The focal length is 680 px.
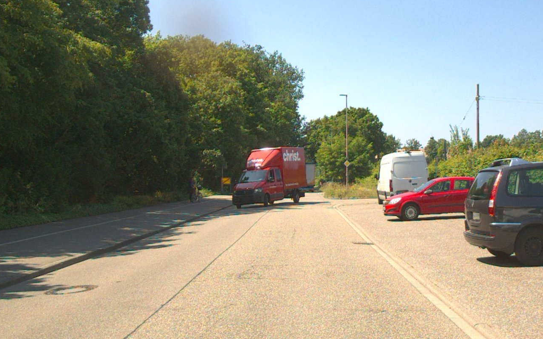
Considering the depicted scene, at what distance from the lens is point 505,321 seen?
285 inches

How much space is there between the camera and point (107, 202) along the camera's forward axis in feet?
117

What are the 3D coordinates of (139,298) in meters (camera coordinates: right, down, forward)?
(-1.76, 1.65, 9.31)

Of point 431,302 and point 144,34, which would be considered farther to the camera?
point 144,34

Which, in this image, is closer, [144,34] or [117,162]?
[117,162]

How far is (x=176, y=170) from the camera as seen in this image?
1918 inches

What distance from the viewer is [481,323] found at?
7.22 metres

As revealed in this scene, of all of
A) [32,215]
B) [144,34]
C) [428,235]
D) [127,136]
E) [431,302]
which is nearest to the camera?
[431,302]

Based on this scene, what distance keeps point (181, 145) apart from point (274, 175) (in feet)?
25.5

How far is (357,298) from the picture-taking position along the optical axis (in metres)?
9.03

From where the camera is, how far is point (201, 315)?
7861 mm

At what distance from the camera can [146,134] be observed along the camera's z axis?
39596 mm

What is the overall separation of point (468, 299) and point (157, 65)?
40929 mm

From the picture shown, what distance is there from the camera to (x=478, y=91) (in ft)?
170

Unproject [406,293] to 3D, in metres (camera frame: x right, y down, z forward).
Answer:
(1.86, 1.64, 9.32)

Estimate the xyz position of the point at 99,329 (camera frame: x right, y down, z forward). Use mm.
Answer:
(-1811, 1610, 7364)

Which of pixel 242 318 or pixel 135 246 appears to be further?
pixel 135 246

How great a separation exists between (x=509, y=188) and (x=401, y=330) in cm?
577

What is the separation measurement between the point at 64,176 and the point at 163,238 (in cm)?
1050

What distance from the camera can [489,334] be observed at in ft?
22.1

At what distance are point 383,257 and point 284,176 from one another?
2850 cm

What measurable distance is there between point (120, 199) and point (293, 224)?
48.6 feet

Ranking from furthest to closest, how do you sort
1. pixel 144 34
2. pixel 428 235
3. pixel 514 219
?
pixel 144 34 > pixel 428 235 > pixel 514 219
